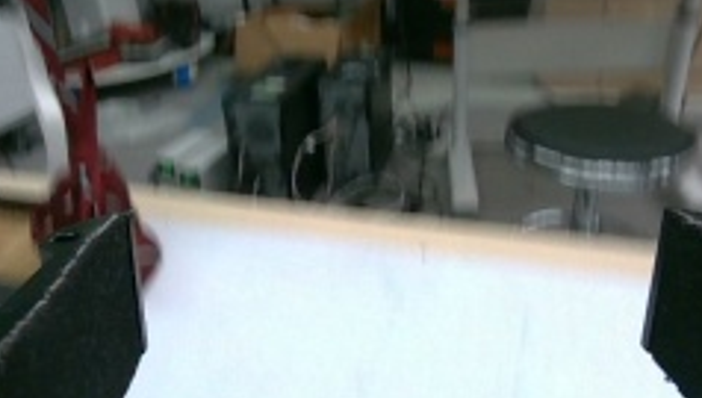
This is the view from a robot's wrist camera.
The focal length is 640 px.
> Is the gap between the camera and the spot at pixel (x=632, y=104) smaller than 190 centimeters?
Yep
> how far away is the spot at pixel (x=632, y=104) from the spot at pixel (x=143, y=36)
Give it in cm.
Somewhere around 238.2 centimeters.
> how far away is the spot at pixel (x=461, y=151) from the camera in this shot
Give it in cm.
Roughly 194.7 centimeters.
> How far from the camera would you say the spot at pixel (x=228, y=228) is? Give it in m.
About 0.471 meters from the camera.
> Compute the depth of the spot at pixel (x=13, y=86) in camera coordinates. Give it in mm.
About 2431 millimeters.
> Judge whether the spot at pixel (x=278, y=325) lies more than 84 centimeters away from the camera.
Nope
